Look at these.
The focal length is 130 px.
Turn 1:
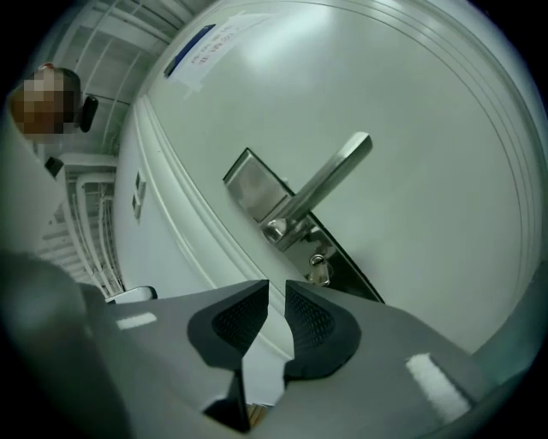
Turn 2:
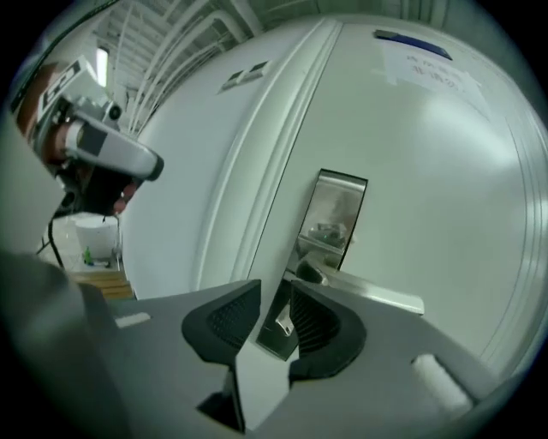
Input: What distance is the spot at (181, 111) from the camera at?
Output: 15.4 inches
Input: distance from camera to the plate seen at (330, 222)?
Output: 6.3 inches
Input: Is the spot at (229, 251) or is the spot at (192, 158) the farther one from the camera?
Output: the spot at (192, 158)
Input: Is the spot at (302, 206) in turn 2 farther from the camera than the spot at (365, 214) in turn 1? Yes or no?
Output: yes
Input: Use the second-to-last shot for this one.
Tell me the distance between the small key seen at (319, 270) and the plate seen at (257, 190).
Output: 5.4 inches
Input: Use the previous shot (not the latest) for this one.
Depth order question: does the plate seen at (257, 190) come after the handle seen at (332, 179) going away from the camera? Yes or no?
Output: yes
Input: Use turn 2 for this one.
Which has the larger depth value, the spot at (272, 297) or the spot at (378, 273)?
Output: the spot at (272, 297)
